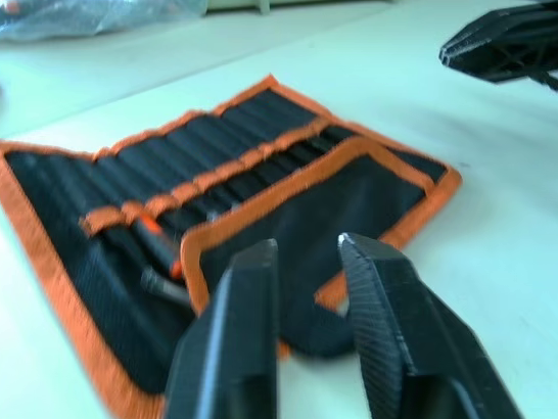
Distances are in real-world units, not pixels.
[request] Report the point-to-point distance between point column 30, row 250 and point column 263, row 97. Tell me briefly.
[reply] It's about 7.0 inches.
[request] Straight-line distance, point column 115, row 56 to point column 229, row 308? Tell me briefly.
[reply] Approximately 13.1 inches.
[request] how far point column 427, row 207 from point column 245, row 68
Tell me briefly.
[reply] Around 7.7 inches.
